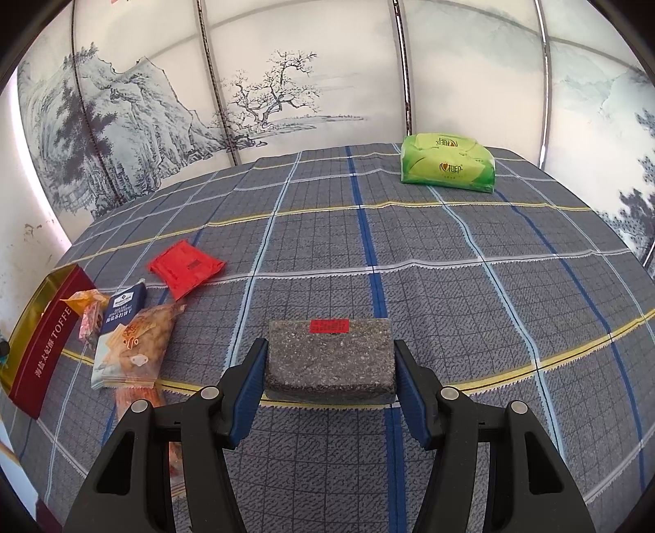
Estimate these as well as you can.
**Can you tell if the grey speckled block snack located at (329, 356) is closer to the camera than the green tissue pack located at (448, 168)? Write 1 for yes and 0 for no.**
1

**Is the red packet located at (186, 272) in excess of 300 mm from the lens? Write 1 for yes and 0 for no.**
0

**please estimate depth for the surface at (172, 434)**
around 58 mm

